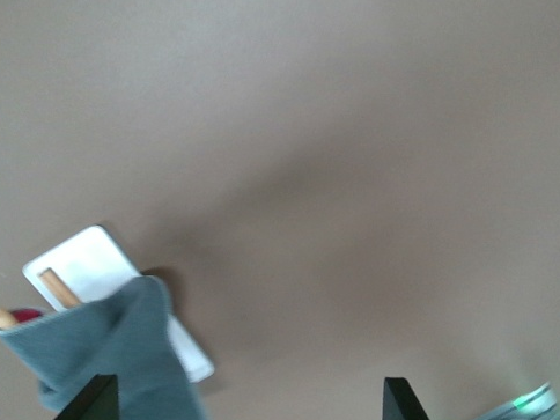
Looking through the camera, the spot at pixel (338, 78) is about 47.9 cm away.
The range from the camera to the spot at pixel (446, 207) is 53.7 cm.
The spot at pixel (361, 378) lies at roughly 60.5 cm from the camera.
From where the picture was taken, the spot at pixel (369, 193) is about 52.3 cm away.
